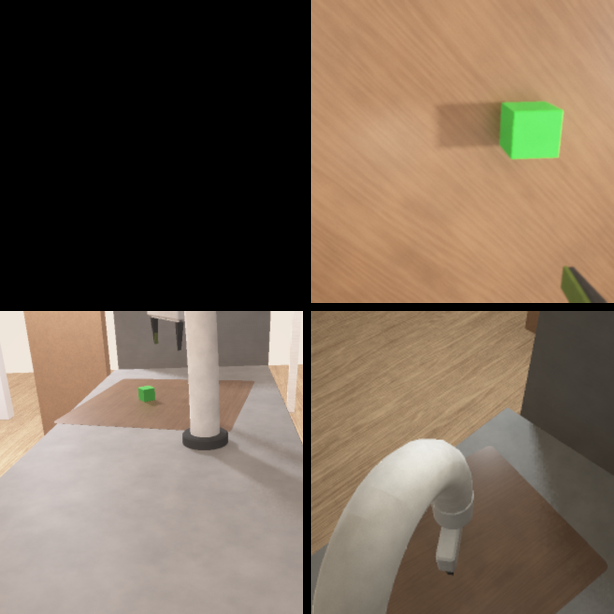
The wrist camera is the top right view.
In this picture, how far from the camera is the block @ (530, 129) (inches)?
9.5 in.
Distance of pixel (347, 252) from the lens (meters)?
0.289 m.
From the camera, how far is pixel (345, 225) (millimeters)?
280 mm.
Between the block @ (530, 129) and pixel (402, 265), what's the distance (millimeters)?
161 mm.
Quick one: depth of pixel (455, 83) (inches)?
10.1 in.
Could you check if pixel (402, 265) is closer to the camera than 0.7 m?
Yep.
